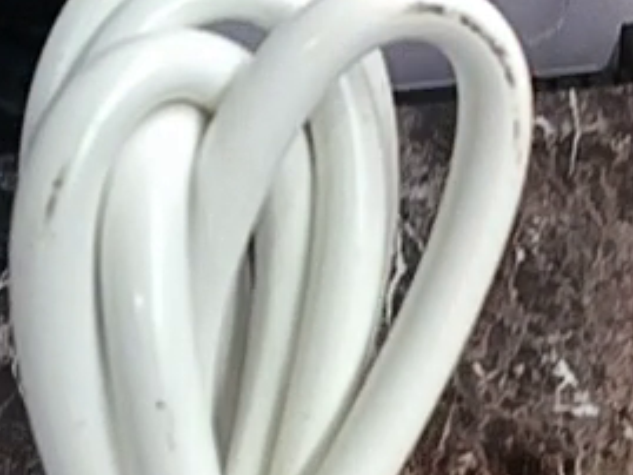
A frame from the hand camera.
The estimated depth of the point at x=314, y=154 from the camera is 2.8 inches.
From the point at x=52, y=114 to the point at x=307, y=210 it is 0.9 inches.
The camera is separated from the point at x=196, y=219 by 2.5 inches.
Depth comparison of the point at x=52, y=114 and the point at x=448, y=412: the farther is the point at x=448, y=412.
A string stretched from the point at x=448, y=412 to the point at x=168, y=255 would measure 17.9 inches.
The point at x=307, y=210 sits 2.8 inches from the camera.
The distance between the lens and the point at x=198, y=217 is 2.5 inches.
